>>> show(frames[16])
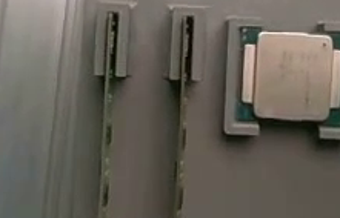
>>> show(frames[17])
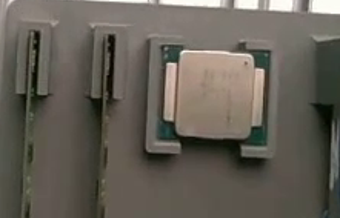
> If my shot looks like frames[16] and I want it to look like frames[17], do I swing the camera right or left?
right
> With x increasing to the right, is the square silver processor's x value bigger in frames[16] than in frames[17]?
yes
